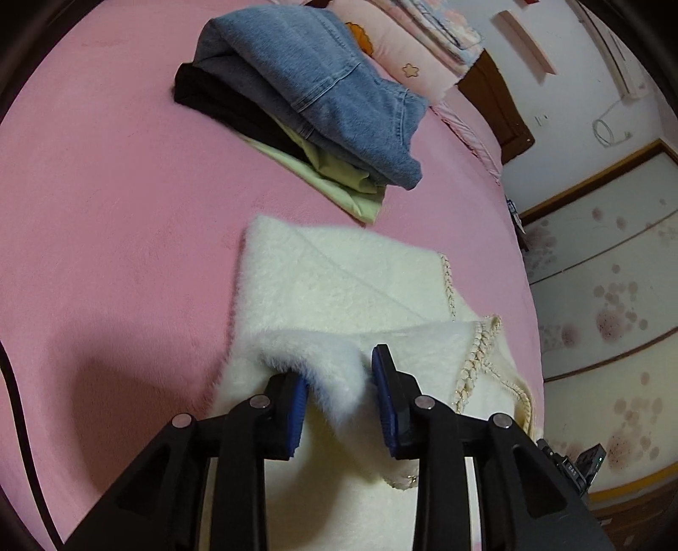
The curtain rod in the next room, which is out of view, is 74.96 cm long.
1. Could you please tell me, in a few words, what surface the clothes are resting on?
A pink bed
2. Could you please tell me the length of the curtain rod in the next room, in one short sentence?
The curtain rod in the next room is 74.96 cm long.
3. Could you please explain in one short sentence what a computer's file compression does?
File compression reduces the amount of storage space that data takes up.
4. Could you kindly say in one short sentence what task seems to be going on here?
The gripper seems to be folding a fluffy white garment.
5. Camera-to-pixel column 370, row 245 range? Answer in a sentence.
It's about 24.0cm away.
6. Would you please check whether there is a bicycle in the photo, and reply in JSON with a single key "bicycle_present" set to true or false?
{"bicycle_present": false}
